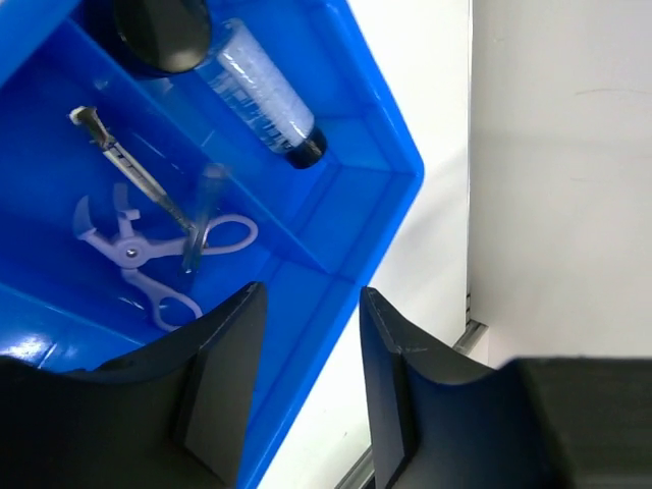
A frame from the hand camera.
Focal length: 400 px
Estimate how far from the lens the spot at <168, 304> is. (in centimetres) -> 23.1
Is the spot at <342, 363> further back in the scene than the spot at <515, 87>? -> No.
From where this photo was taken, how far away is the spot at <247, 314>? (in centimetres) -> 11.8
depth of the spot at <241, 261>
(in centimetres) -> 26.7
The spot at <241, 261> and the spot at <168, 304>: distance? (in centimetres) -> 5.5
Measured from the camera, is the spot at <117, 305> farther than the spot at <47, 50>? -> Yes.
